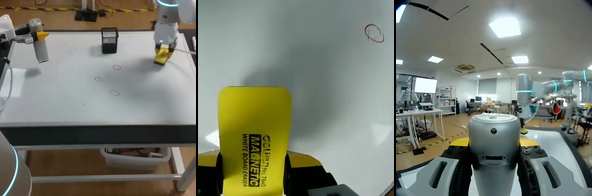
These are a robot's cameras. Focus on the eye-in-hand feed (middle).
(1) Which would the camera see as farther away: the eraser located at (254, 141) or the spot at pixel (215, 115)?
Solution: spot at pixel (215, 115)
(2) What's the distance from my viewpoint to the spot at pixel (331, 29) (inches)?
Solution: 6
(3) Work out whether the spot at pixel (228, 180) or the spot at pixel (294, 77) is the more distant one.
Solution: spot at pixel (294, 77)
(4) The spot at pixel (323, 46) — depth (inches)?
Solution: 6
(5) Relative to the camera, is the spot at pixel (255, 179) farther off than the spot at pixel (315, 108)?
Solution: no
